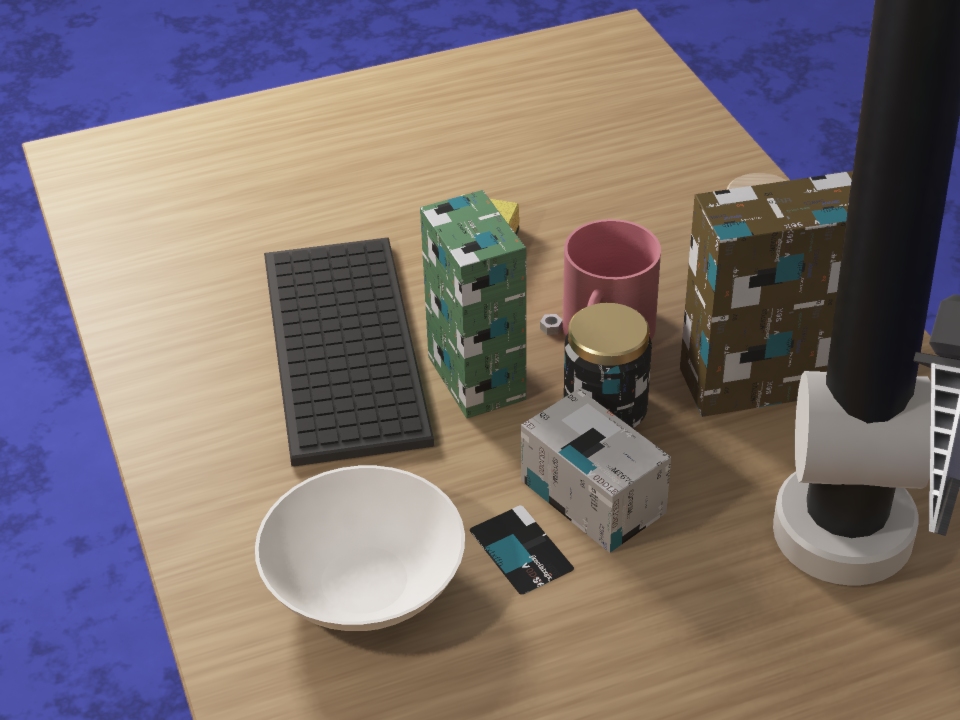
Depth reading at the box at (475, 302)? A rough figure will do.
1.4 m
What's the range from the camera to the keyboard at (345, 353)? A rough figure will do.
1.5 m
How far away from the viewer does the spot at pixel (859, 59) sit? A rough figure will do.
3.2 m
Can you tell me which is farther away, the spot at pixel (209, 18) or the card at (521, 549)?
the spot at pixel (209, 18)
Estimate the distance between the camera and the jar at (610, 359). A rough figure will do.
1.4 m
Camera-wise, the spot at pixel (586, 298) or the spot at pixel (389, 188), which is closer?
the spot at pixel (586, 298)
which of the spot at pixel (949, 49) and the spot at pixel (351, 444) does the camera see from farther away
the spot at pixel (351, 444)
